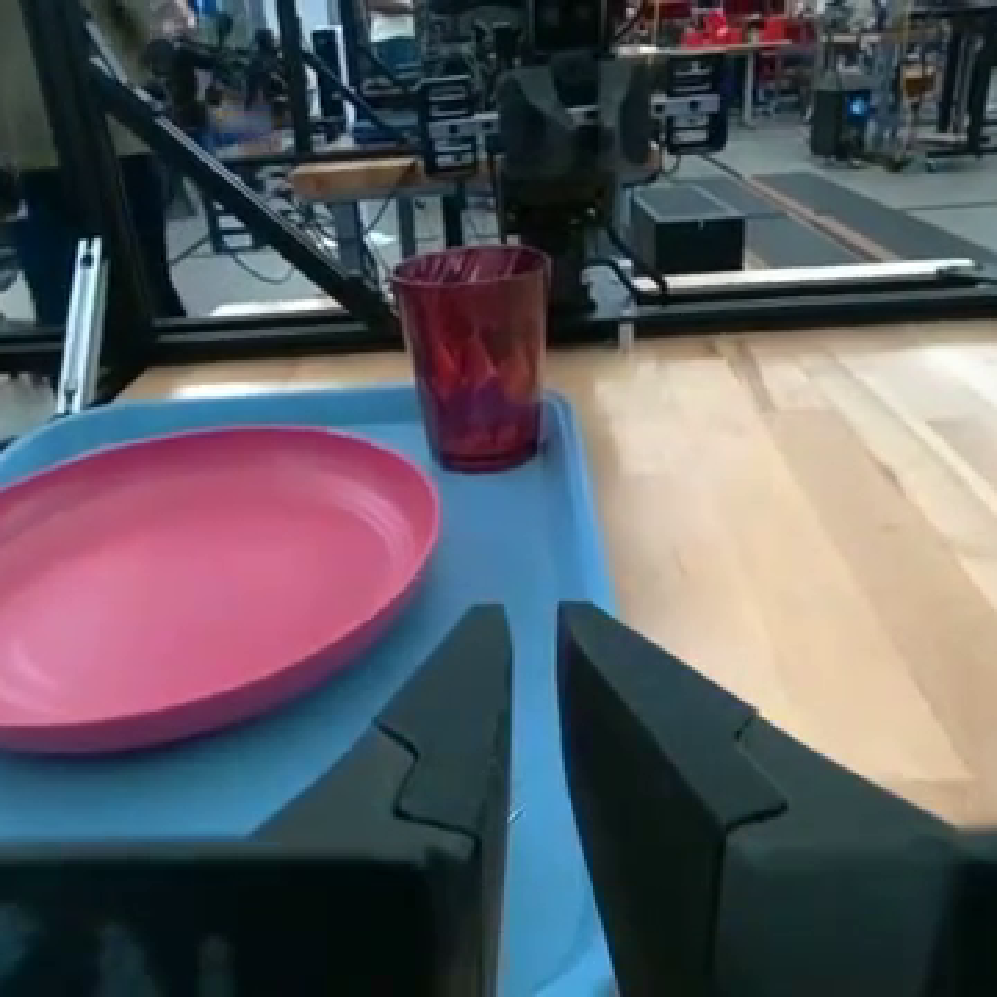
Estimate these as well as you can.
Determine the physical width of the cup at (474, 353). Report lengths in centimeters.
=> 7.3
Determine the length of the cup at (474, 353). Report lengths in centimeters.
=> 12.6
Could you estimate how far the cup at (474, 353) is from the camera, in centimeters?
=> 47.8
